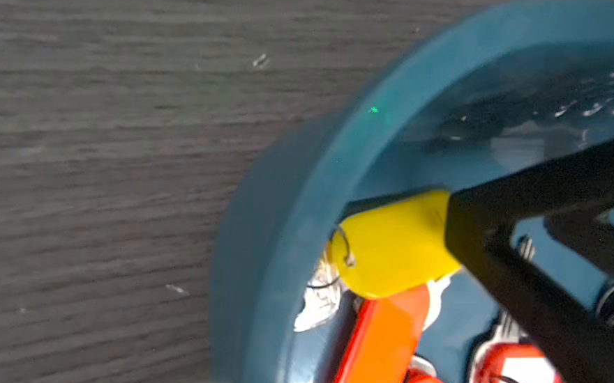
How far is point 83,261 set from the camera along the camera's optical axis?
100mm

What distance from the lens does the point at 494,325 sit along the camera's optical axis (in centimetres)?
14.9

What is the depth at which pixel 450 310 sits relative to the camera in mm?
141

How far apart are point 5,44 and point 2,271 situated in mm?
44

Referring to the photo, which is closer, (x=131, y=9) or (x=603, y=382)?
(x=603, y=382)

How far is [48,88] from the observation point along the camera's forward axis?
0.096m

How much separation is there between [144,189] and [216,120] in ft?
0.076

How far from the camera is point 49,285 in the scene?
0.317 feet

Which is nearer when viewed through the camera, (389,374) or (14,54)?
(14,54)

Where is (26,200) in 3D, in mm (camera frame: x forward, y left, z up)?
(94, 60, -2)

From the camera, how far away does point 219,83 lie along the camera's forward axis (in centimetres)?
11.3

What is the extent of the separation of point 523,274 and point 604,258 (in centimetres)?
4.2

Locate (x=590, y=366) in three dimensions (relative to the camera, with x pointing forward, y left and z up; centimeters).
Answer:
(8.1, -4.7, -2.8)

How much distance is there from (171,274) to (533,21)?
0.085 metres

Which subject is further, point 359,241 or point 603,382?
point 359,241

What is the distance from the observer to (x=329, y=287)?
0.390 ft

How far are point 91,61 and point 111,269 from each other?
43 millimetres

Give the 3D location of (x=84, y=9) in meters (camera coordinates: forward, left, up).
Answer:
(0.099, 0.047, 0.035)

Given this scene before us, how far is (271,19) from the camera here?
118 mm

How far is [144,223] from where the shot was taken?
0.348ft

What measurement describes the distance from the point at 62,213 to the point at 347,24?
8.3cm
